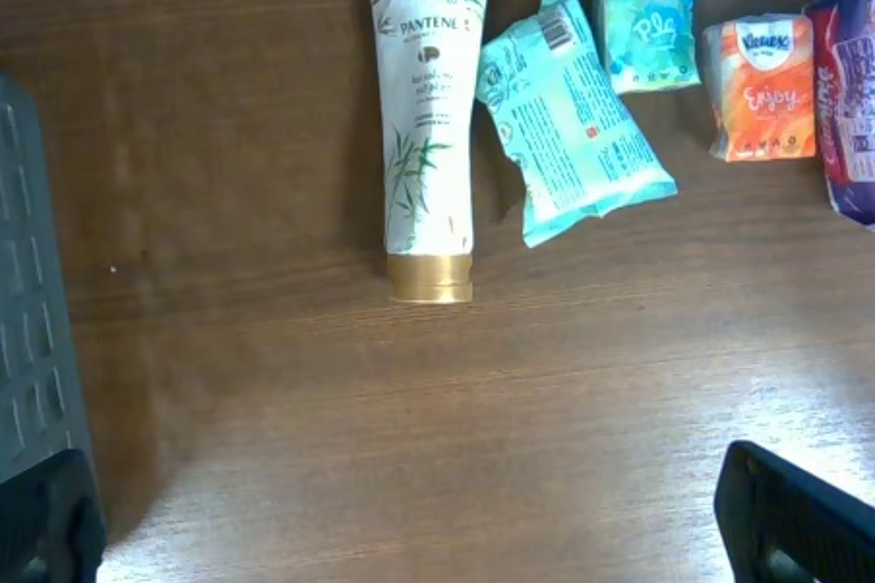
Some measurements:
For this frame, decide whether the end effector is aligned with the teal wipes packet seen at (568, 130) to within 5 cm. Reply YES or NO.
NO
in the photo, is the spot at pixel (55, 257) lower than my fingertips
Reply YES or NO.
NO
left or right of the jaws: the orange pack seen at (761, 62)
right
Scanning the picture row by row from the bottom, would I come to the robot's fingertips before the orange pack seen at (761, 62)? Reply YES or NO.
YES
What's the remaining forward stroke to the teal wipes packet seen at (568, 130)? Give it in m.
0.253 m
